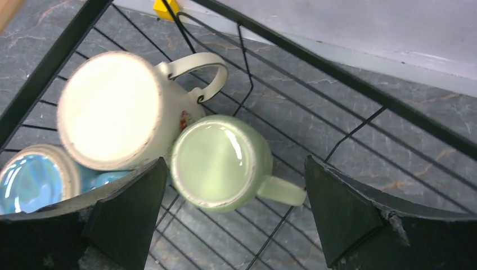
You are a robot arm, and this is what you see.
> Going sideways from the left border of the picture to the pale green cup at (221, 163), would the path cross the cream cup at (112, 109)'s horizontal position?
yes
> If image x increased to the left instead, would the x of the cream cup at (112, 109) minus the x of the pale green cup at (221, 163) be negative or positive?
positive
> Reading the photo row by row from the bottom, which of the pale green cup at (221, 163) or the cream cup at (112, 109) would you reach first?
the pale green cup
